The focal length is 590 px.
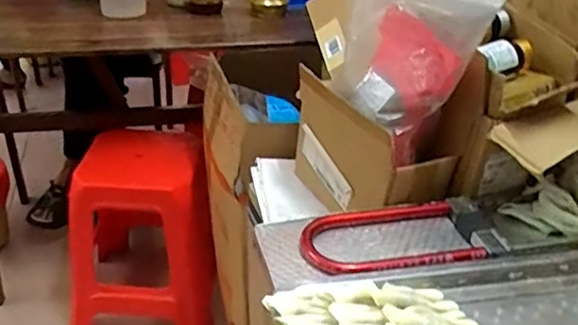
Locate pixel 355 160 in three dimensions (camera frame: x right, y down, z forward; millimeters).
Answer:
(91, -3, 832)

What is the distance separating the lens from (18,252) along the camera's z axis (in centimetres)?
169.2

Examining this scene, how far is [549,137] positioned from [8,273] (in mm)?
1487

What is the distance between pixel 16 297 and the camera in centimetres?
160.3

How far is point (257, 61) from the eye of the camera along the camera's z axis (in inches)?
52.26

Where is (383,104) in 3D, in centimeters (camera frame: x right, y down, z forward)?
(11.8, -7.3, 75.4)

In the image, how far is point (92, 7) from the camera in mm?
1488

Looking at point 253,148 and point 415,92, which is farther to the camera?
point 253,148

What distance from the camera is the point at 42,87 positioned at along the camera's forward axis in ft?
8.387

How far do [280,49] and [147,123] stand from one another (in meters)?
0.529

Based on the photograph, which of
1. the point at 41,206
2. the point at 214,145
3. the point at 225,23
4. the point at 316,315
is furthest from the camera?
the point at 41,206

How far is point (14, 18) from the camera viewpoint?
131.7 centimetres

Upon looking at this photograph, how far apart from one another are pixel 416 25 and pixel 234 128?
473mm

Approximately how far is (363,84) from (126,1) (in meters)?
0.872

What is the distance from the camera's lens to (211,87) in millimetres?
1274

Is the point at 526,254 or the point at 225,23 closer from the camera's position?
the point at 526,254

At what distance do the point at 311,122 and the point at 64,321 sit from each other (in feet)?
3.436

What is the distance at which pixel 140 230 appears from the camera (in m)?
1.721

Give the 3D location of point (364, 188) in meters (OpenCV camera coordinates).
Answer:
(0.102, 0.036, 0.821)

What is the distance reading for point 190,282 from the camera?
56.16 inches

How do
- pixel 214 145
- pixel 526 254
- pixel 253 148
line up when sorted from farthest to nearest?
pixel 214 145
pixel 253 148
pixel 526 254

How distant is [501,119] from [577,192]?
0.129m

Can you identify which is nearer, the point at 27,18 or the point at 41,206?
the point at 27,18
